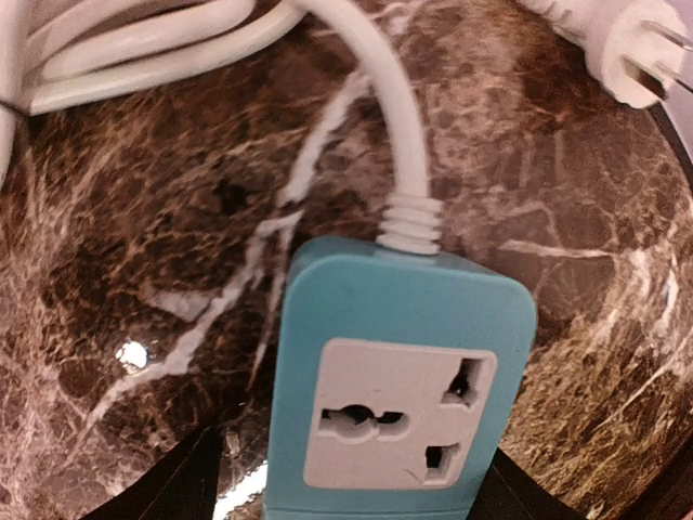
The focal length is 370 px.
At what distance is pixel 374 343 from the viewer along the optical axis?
0.064 metres

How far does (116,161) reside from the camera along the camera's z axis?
81 mm

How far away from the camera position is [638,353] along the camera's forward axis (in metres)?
0.102

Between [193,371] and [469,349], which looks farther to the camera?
[193,371]

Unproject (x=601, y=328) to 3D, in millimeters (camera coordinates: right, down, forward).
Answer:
(87, 22, 99)

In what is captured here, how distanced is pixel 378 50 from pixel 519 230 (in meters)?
0.058

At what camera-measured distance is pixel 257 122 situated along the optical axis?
0.083 m

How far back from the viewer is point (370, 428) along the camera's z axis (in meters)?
0.068

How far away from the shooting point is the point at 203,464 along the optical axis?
74 millimetres

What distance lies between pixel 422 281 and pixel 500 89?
0.061 meters

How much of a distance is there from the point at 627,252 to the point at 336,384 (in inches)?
4.06

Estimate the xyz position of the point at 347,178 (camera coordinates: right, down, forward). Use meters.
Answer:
(0.003, -0.020, 0.086)

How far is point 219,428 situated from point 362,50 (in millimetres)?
103

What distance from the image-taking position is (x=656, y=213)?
9.5cm

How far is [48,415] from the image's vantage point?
90 mm

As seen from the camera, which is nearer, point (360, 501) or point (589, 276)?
point (360, 501)

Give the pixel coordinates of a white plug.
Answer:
(639,54)

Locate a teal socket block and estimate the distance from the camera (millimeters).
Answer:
(401, 379), 65 millimeters
